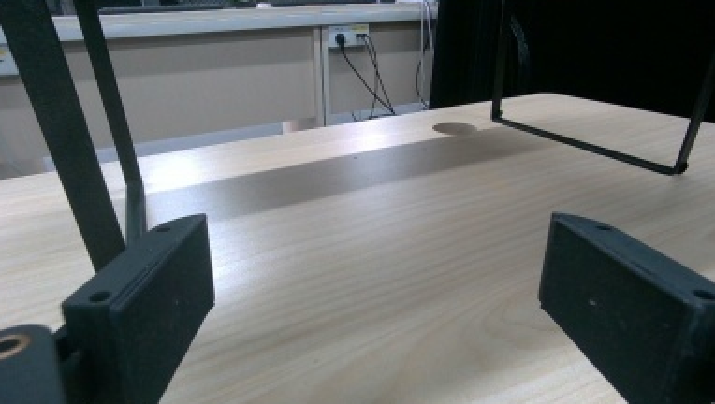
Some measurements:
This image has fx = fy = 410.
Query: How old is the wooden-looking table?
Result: I can't tell the table's age from a photo.
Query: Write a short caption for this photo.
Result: Open gripper over a bare tabletop
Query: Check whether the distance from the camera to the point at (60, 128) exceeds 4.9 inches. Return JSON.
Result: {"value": true}
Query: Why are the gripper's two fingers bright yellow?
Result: They're black, not yellow.
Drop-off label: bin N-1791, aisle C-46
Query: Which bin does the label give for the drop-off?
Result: Bin N-1791
